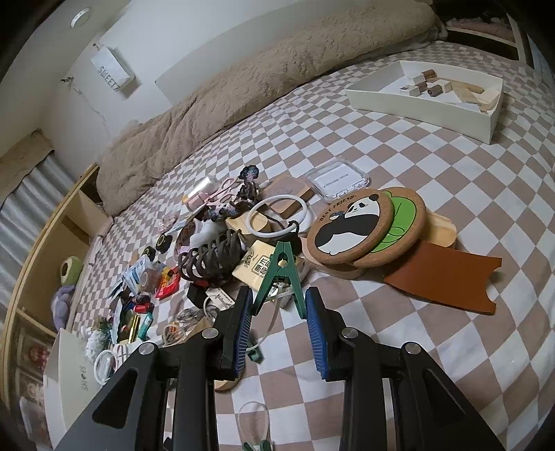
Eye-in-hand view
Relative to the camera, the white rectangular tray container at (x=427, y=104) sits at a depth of 23 centimetres.
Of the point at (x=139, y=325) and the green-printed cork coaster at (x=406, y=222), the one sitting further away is the point at (x=139, y=325).
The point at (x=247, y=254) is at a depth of 25 centimetres.
